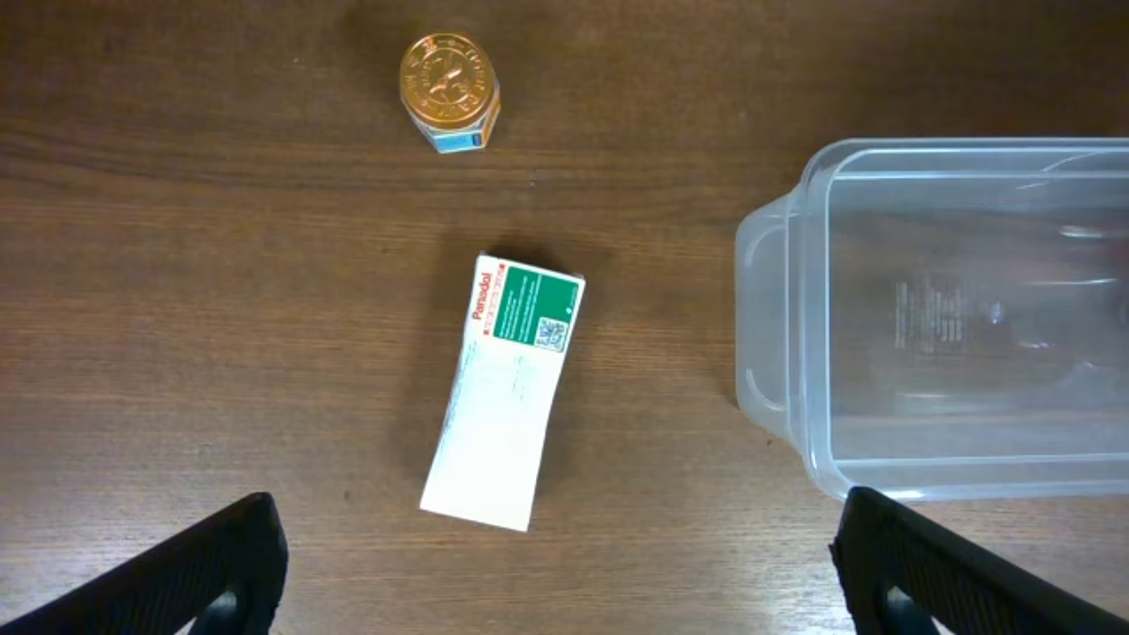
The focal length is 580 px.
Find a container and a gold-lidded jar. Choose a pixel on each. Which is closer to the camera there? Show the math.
Container: at (935, 261), depth ≈ 31.2 cm
Gold-lidded jar: at (448, 82), depth ≈ 23.9 cm
Depths: 23.9 < 31.2
Closer: gold-lidded jar
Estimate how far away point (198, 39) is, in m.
0.28
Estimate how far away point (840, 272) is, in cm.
30.8
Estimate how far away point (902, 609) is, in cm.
8.2
